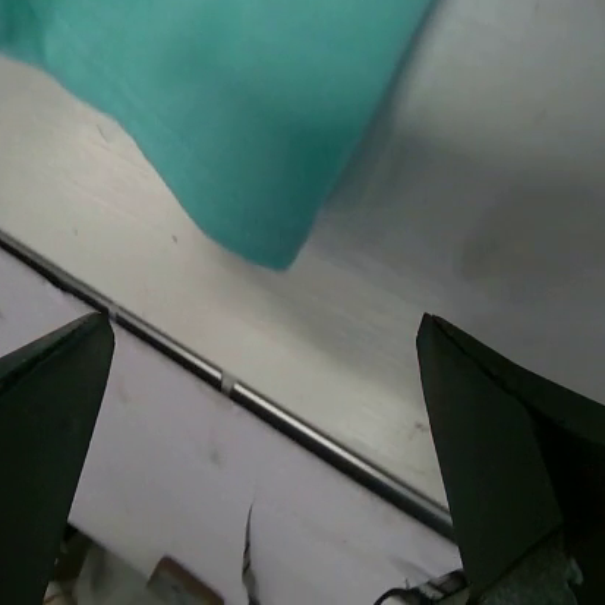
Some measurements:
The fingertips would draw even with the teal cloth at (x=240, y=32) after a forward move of 42 mm.
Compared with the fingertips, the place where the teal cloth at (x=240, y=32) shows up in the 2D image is higher.
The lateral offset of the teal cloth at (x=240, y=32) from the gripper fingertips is 5 mm left.
